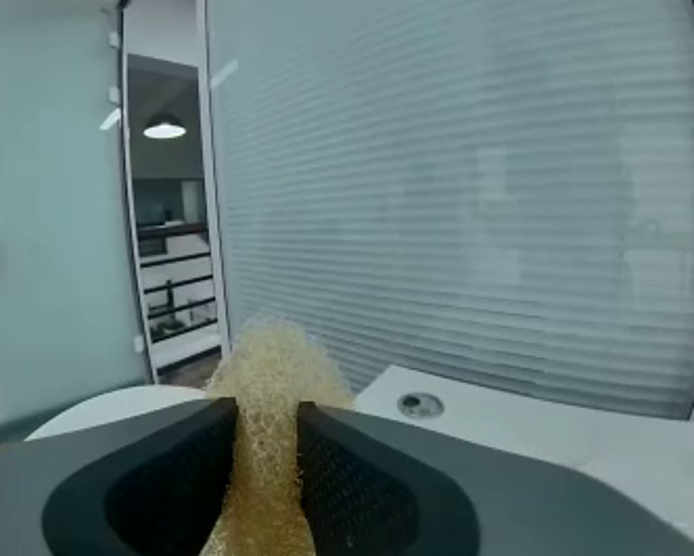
Pixel (375, 136) — depth in inches? No need to be exact. Answer: 22
Range to pixel (302, 34) in inches? No need to be exact. Answer: 22
Of pixel (404, 251) and pixel (435, 423), is the latter farther from the camera? Answer: No.
How far is pixel (404, 251) away from pixel (481, 149) in inches? No need to be exact. Answer: 9
From the camera, how far is pixel (270, 207) in inches? No need to be exact. Answer: 29
Give me the range from the camera to pixel (456, 139). I need it in inches. No need to be exact. Answer: 19
What's the depth to pixel (481, 149) in inches? No need to be exact. Answer: 18
Between pixel (375, 136) and pixel (270, 207), how far is it in inches? No need to be exact. Answer: 12
